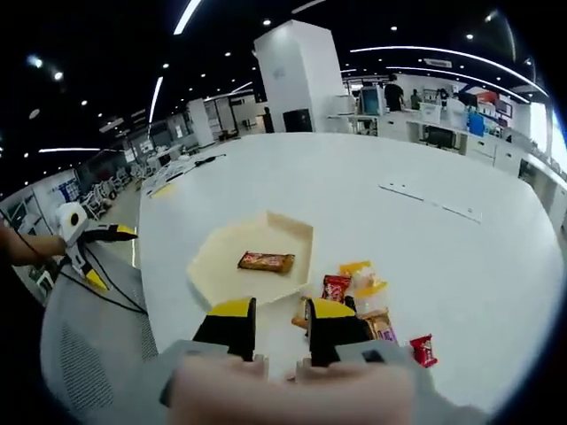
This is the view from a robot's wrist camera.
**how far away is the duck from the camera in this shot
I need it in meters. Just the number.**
no duck visible

**Identify whichever of the cream hexagonal tray and the point at <268, 102> lies farther from the camera.**
point at <268, 102>

**Estimate the distance from the camera to the red packet at <335, 288>. I need it in meters. Just the number.**
0.22

